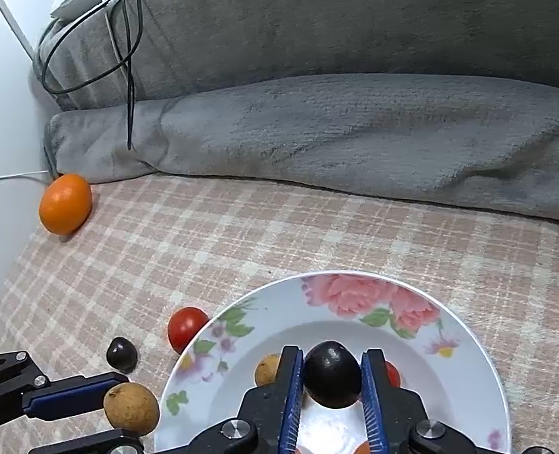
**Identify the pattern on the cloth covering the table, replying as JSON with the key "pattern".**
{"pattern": "checked"}

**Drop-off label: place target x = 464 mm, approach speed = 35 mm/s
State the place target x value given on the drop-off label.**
464 mm

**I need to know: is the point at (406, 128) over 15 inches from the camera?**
No

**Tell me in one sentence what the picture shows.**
Two robot grippers are over a table with a plate and small round fruit-like items, one holding a black item above the plate and the other a brown one at the left, with grey fabric behind.

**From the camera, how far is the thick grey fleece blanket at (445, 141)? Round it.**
About 9 inches

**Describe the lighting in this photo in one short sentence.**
The scene is evenly lit with soft light and no harsh shadows.

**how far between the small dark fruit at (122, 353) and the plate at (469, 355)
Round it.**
About 9 inches

